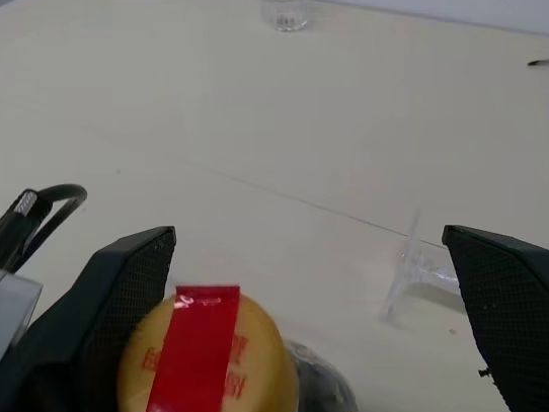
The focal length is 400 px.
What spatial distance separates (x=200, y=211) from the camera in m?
0.334

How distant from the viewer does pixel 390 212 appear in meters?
0.325

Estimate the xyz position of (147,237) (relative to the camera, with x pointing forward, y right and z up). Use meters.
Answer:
(0.089, -0.028, -0.007)

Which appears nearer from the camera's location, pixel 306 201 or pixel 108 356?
pixel 108 356

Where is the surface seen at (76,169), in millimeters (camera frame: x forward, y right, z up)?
(372, -185, 34)

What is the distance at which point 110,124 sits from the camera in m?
0.415

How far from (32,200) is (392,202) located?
10.46 inches

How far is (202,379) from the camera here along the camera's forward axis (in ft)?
0.213

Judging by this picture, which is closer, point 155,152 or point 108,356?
point 108,356

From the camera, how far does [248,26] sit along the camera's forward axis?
55.1cm

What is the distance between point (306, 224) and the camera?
1.056 ft

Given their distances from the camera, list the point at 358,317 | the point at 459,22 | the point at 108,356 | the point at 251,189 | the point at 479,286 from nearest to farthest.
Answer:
the point at 108,356, the point at 479,286, the point at 358,317, the point at 251,189, the point at 459,22

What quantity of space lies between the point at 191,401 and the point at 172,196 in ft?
0.965

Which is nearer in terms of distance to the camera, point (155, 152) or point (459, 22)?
point (155, 152)

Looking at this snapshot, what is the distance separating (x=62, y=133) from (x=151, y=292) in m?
0.388

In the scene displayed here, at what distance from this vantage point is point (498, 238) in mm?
86

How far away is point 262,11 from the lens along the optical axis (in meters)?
0.531

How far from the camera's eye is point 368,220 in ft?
1.052

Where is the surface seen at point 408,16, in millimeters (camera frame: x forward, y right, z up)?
(551, 188, 265)

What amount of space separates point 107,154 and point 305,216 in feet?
0.668

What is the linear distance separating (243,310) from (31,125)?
44.0cm

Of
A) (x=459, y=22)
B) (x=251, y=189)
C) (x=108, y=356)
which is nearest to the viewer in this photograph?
(x=108, y=356)
